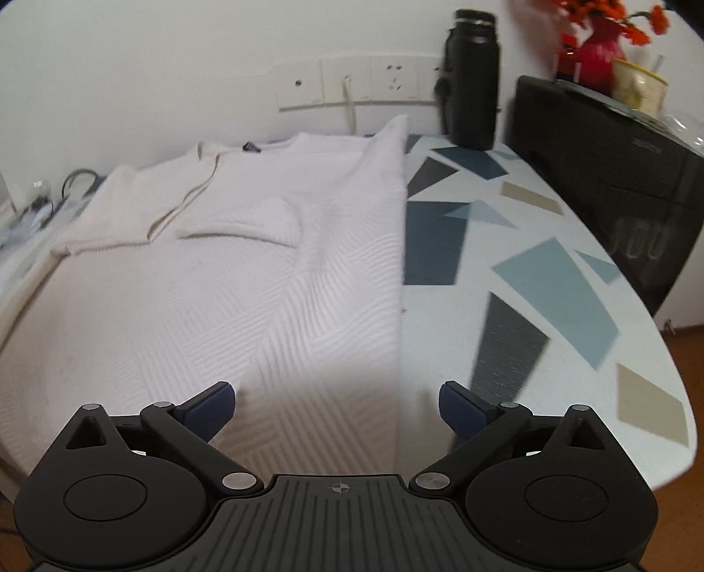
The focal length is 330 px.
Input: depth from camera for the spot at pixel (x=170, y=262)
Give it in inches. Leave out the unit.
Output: 11.3
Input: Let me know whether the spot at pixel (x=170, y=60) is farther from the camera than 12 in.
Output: yes
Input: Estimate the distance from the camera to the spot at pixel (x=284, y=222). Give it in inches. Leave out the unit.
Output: 11.7
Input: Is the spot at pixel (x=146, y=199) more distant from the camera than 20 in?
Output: no
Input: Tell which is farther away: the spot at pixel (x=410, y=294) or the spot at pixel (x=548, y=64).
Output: spot at pixel (x=548, y=64)
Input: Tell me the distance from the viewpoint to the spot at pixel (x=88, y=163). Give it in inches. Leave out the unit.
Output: 21.6
